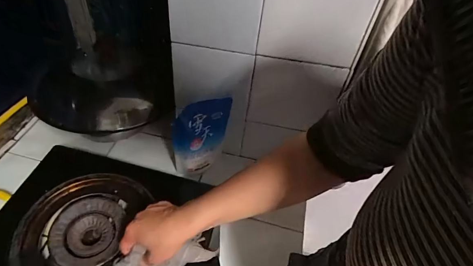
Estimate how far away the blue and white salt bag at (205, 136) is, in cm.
59.7
